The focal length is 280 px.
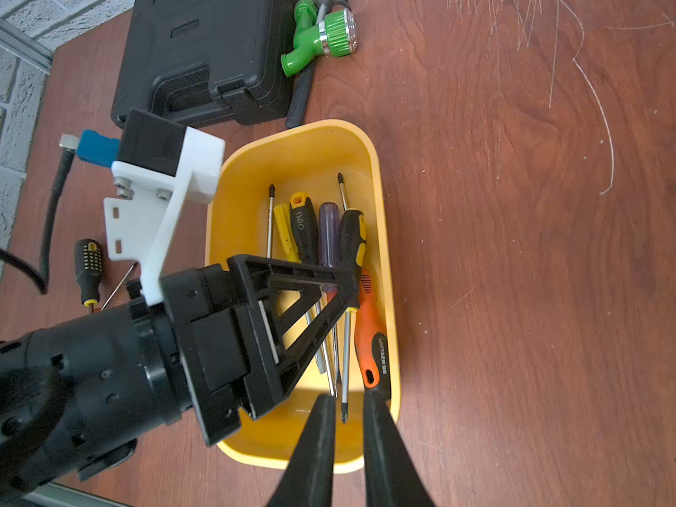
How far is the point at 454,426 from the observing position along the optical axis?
0.731ft

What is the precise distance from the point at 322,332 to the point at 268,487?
0.620 feet

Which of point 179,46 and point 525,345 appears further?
point 179,46

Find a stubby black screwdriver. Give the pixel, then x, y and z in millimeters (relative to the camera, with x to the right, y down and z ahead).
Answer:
(87, 267), at (-339, 18, 404)

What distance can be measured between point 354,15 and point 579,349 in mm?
393

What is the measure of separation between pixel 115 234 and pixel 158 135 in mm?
50

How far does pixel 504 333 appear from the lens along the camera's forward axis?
222 mm

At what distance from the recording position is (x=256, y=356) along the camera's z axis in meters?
0.141

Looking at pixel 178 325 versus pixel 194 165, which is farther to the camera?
pixel 194 165

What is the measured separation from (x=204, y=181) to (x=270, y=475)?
26.0cm

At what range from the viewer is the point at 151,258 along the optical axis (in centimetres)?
13.7

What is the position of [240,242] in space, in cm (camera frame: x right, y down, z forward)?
(-9.9, -1.0, 29.6)

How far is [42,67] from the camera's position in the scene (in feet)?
2.290

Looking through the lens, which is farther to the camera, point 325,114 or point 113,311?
point 325,114

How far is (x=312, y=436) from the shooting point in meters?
0.078

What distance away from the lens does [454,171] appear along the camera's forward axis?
260 mm

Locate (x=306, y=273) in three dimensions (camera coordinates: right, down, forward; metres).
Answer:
(-0.020, 0.012, 0.190)

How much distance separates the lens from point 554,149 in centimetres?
23.3
